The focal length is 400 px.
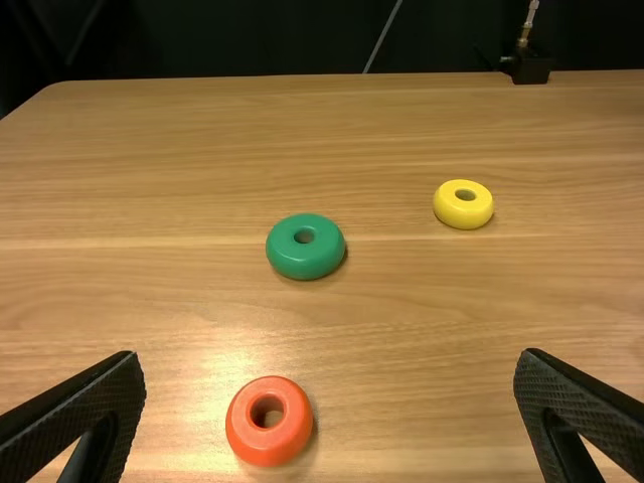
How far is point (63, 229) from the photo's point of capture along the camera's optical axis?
327 millimetres

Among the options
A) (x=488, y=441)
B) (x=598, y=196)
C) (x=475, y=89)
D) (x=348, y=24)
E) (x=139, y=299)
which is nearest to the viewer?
(x=488, y=441)

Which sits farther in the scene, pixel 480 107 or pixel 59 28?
pixel 59 28

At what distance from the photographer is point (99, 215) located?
1.116 feet

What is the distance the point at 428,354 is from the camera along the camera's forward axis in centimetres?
23.5

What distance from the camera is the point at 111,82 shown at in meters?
0.57

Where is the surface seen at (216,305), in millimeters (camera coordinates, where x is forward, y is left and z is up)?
(266, 73, -44)

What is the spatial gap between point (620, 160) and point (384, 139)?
0.774 ft

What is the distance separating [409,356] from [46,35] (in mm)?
694

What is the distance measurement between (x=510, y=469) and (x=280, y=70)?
580 millimetres

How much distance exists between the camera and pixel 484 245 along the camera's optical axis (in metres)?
0.30

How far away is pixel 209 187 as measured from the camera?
36.8 cm

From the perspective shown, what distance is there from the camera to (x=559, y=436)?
2.65 inches

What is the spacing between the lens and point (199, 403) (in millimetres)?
216

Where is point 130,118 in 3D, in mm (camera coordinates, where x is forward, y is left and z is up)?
(481, 240, 150)

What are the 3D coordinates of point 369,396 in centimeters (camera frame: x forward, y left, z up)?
(21.7, -2.4, -8.7)

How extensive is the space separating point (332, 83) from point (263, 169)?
0.23 meters

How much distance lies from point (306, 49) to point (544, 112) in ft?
1.12

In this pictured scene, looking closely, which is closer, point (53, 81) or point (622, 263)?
point (622, 263)

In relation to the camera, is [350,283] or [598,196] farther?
[598,196]

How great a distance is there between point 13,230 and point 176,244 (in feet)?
0.48

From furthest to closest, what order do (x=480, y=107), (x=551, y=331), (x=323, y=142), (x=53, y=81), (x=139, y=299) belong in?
(x=53, y=81) → (x=480, y=107) → (x=323, y=142) → (x=139, y=299) → (x=551, y=331)

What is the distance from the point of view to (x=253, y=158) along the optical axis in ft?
1.33
